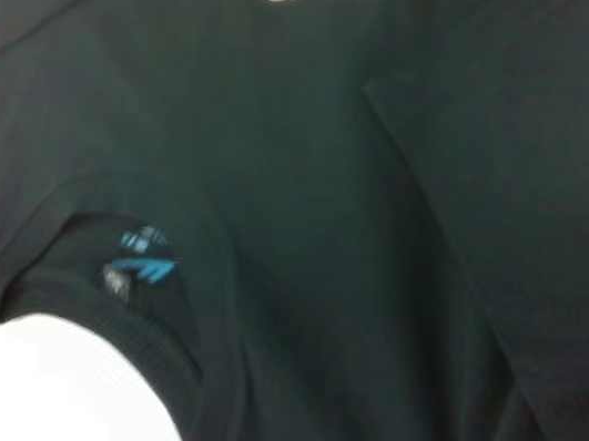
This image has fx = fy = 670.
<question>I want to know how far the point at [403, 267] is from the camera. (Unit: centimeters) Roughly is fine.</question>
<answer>25 centimeters</answer>
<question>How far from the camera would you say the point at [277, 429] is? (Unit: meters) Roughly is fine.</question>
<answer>0.26 meters</answer>
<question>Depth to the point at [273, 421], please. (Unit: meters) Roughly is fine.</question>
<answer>0.27 meters</answer>
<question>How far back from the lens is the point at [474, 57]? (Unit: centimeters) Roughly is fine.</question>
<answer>25 centimeters</answer>
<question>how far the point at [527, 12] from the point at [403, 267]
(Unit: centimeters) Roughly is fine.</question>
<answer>10 centimeters</answer>
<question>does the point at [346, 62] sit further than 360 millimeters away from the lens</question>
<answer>no</answer>
